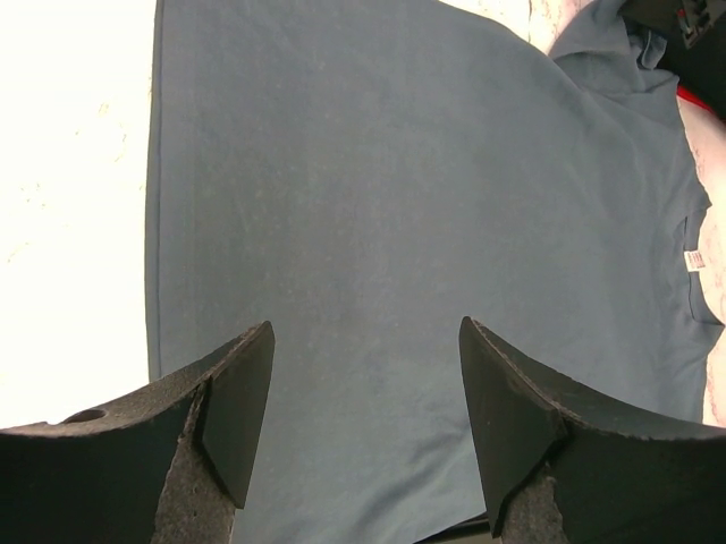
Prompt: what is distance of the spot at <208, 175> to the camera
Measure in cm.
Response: About 31.0 centimeters

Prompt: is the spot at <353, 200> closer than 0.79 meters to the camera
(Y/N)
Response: Y

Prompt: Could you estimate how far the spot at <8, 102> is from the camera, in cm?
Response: About 26.3 centimeters

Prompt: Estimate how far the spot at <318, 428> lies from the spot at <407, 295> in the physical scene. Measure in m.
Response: About 0.129 meters

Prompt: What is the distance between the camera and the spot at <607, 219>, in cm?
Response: About 49.3 centimeters

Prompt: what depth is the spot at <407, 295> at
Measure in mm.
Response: About 376 millimeters

